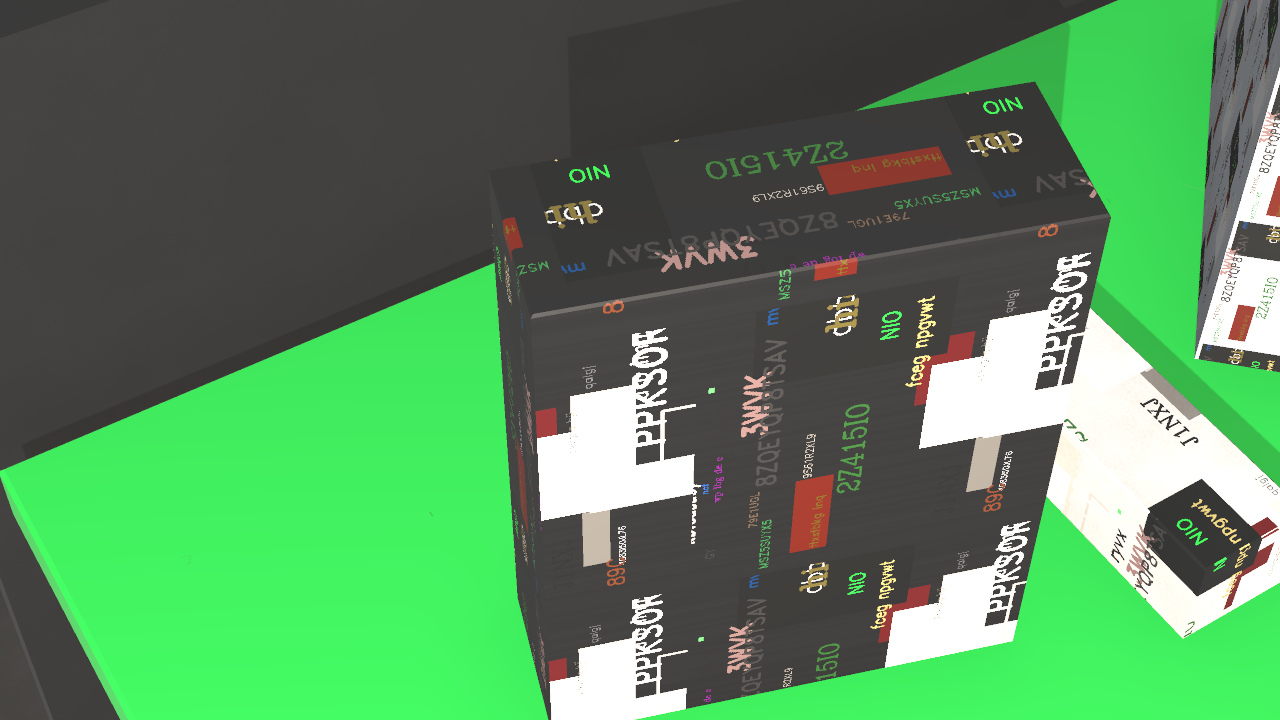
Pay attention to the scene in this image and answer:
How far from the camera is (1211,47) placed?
0.943 meters

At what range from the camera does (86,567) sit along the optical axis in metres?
0.751

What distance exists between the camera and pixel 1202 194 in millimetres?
880

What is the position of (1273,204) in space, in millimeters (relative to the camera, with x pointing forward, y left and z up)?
(753, -224, 55)

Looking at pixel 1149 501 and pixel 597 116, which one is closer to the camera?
pixel 1149 501

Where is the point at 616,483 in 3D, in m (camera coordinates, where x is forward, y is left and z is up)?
(0.613, 0.007, -0.036)

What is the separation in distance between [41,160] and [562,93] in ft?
0.706

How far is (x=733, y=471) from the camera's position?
2.042 ft

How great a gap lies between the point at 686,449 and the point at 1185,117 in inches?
15.57

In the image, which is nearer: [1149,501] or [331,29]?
[1149,501]

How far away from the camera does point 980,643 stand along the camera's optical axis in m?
0.726

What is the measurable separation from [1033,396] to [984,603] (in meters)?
0.104

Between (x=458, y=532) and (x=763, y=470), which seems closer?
(x=763, y=470)

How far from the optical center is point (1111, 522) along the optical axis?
74.1cm

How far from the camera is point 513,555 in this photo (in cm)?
75.5

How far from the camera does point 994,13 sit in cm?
97.3

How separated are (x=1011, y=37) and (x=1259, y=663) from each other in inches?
14.57
